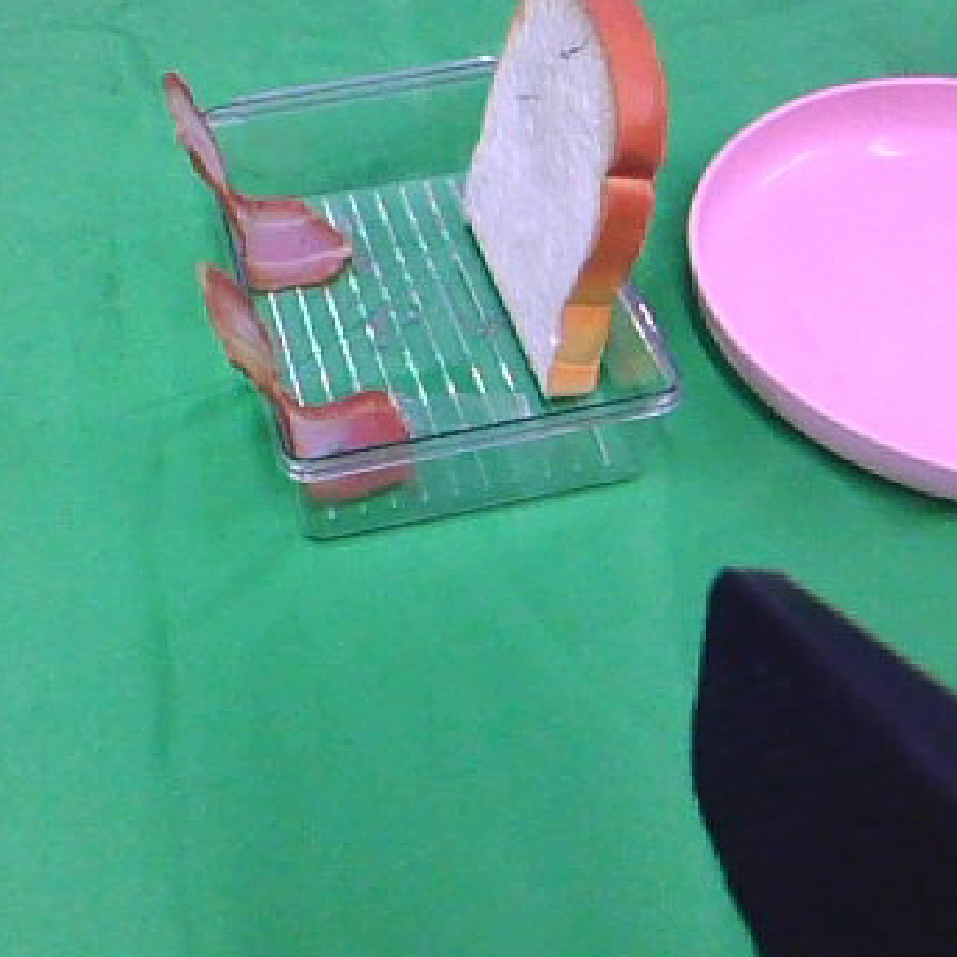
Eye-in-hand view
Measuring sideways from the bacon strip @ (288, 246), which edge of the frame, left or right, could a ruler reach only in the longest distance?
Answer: right
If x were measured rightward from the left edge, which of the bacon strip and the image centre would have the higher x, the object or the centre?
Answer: the centre
